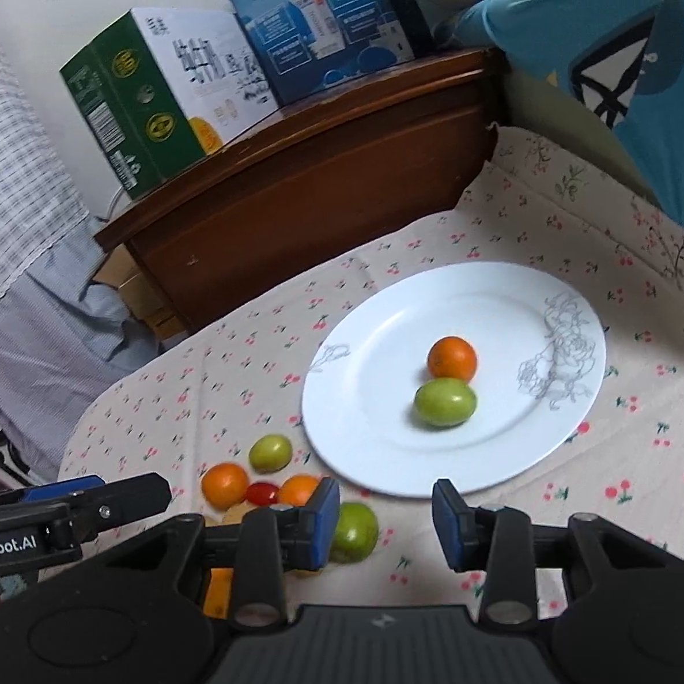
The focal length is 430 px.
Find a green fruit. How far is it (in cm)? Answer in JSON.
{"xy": [444, 402], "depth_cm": 24.0}
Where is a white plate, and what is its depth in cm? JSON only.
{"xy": [388, 437], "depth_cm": 26.2}
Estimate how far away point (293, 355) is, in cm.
36.5
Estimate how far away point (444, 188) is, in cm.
43.2
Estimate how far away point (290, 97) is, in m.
0.559
